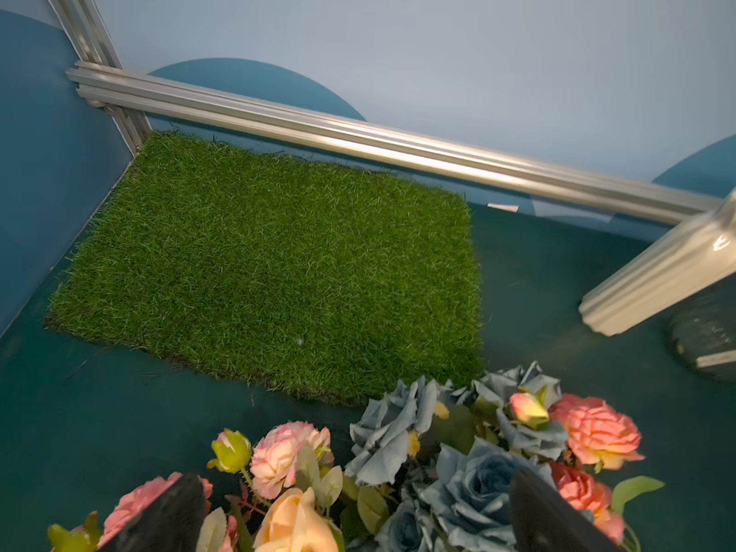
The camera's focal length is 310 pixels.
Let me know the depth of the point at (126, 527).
Estimated at 0.056 m.
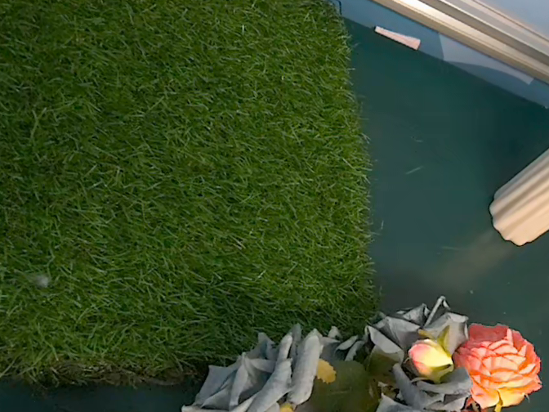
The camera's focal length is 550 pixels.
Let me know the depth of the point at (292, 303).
Estimated at 0.397 m.
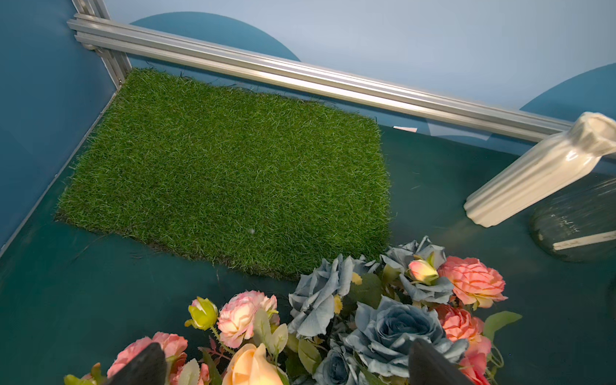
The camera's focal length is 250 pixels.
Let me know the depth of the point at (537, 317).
Estimated at 0.369 m.
